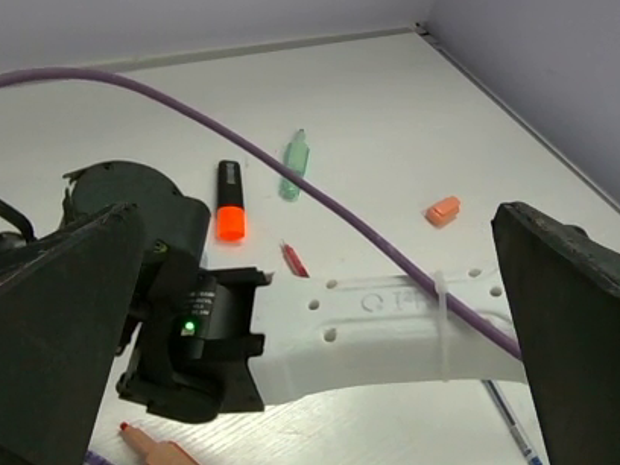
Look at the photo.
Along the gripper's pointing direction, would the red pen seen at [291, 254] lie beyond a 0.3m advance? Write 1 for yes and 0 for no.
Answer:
0
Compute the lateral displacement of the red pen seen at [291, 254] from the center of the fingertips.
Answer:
42mm left
